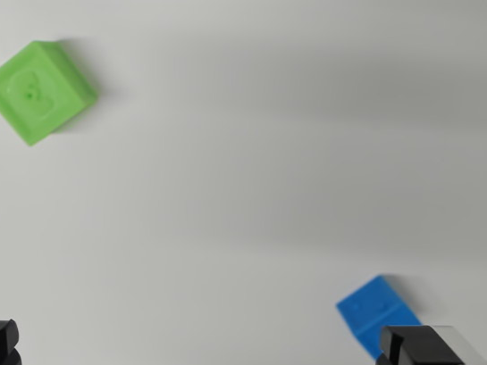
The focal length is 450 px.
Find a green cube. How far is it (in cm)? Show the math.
Location: (38, 89)
Edge pixels: (3, 116), (72, 64)
Apparent span = √((72 − 3)² + (116 − 64)²) = 86 px
True span ≈ 6.7 cm
Depth = focal length × true span / apparent span = 450 × 6.7 / 86 = 35.1 cm
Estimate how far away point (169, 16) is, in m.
0.360
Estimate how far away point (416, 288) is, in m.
0.450
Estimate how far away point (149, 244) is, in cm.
42.5
